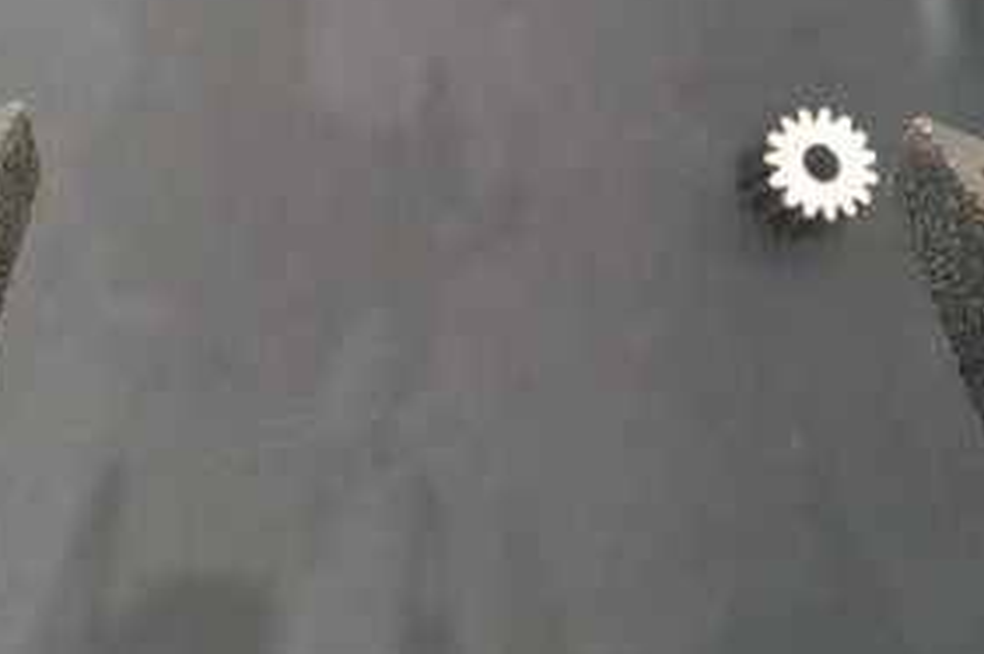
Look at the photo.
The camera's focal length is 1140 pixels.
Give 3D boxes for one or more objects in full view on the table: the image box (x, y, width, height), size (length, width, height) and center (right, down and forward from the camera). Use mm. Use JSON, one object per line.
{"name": "small white gear", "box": [739, 108, 140, 116], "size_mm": [43, 40, 27], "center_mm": [115, -57, 431]}

